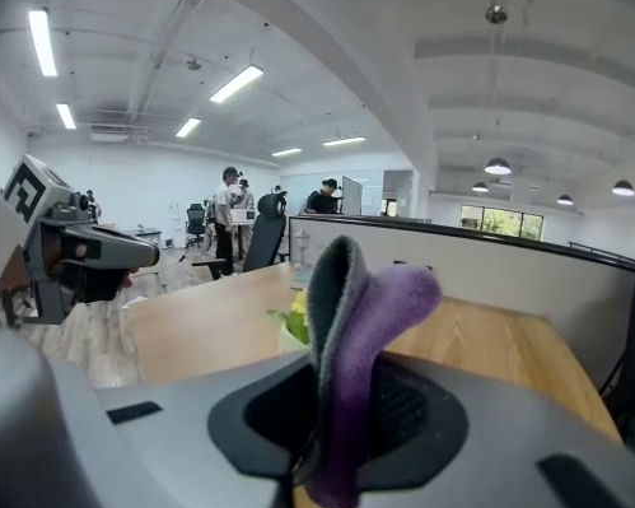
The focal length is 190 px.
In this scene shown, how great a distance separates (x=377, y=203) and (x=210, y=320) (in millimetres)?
5117

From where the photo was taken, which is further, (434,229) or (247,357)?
(434,229)

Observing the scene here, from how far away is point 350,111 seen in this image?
3687mm

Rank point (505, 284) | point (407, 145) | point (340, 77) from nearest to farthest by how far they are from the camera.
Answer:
1. point (505, 284)
2. point (340, 77)
3. point (407, 145)

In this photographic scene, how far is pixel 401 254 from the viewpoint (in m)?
0.723

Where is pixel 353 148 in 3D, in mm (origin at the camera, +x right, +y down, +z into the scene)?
(979, -3070, 5052)

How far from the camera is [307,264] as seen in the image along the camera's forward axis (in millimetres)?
1028

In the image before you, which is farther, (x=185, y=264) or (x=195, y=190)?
(x=195, y=190)

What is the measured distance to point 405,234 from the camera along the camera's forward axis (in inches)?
27.73

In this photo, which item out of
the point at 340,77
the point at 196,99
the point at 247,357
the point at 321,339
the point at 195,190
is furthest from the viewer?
the point at 195,190

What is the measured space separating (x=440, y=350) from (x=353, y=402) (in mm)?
414

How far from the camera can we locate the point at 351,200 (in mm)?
3796

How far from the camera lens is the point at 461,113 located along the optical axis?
2.748 m

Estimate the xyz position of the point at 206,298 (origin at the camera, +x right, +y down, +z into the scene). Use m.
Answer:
(-0.365, 0.145, 0.587)

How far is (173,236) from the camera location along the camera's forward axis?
446.2 cm

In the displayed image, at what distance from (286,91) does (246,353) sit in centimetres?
431.9

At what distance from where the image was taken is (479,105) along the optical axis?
90.77 inches

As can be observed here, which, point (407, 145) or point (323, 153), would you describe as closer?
point (407, 145)

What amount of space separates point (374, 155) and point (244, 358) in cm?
555.8

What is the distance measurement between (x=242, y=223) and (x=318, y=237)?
295.3cm

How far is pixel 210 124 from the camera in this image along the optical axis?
3961 mm

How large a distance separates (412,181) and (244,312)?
5.248 m

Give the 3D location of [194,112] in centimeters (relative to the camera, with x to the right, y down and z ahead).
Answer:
(-282.7, -309.0, 334.9)
